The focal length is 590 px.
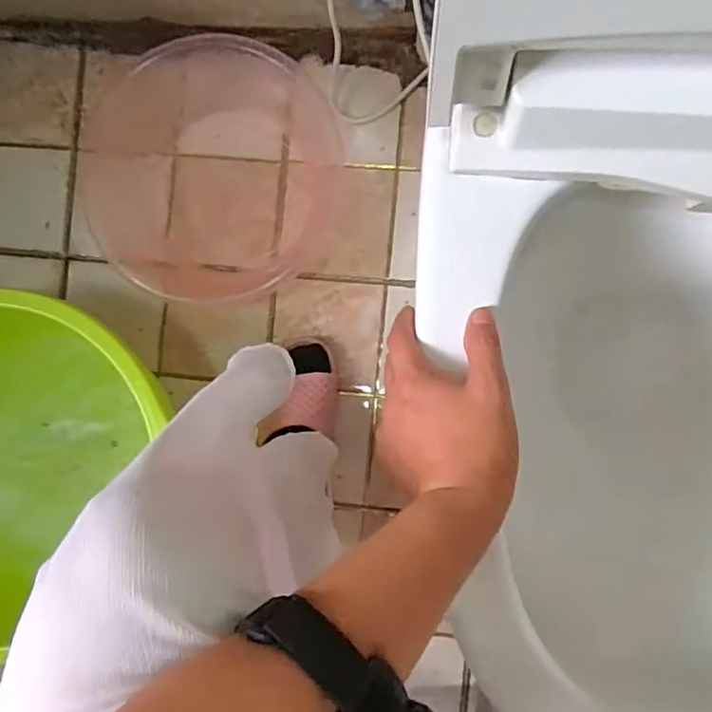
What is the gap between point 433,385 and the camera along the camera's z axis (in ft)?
1.14

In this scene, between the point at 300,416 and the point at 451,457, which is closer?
the point at 451,457

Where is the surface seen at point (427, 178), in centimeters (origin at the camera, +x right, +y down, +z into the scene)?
(4.7, -11.6, 38.4)

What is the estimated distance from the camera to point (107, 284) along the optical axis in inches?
32.69

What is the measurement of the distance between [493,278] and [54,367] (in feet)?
2.06

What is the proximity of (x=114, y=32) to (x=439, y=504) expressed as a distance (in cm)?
82.8

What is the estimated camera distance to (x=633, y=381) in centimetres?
54.4

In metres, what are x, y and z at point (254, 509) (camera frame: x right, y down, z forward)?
(-0.064, 0.097, 0.373)

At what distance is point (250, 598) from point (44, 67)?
833 mm

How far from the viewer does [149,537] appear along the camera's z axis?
0.28 metres

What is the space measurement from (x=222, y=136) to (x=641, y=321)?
0.54 metres

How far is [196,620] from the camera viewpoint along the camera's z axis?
269 millimetres

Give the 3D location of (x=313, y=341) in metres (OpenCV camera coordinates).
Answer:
(-0.055, -0.019, 0.759)

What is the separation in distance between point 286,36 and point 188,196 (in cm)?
26.0

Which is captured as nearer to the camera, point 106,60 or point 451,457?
point 451,457

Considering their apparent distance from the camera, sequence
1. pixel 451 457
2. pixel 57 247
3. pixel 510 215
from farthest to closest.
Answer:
pixel 57 247
pixel 510 215
pixel 451 457

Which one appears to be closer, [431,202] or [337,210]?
[431,202]

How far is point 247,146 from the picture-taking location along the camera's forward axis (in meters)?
0.77

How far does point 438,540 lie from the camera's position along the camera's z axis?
0.985 ft

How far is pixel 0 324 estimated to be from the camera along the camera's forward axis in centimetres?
73.0

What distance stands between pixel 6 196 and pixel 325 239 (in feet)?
1.49

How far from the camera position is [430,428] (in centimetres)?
34.4

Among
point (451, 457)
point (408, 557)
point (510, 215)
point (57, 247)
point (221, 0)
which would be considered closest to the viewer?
point (408, 557)
